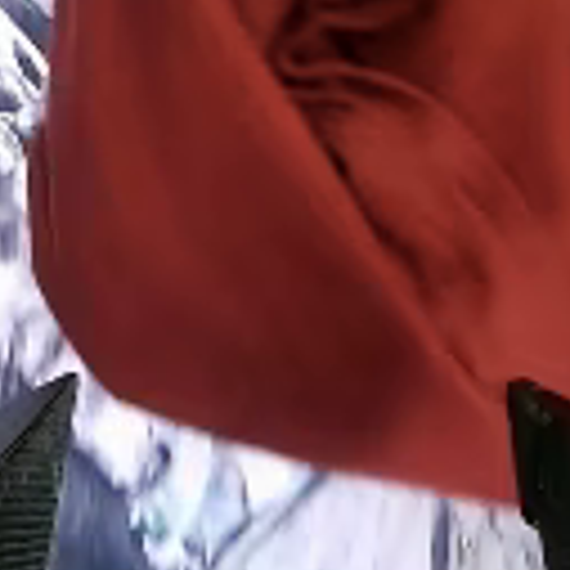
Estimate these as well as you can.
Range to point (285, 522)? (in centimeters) Around 30.2 cm.
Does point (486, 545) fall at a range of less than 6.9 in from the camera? no
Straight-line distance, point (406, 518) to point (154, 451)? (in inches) roughly 3.6 in
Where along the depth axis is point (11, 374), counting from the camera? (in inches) It's about 9.8 in away.
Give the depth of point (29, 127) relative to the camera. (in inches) Approximately 9.7 in.
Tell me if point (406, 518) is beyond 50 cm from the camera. no
